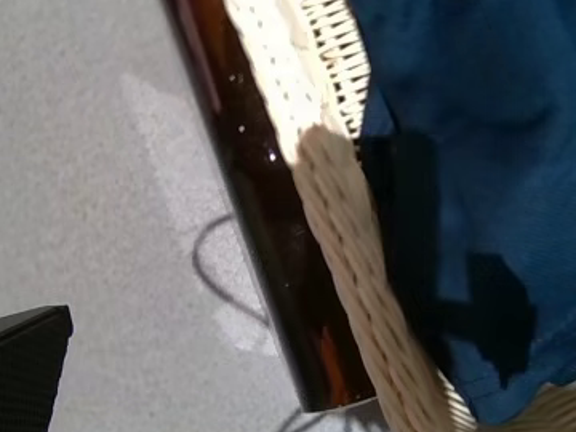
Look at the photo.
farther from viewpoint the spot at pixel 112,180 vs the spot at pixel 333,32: The spot at pixel 112,180.
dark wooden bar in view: True.
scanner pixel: No scanner visible.
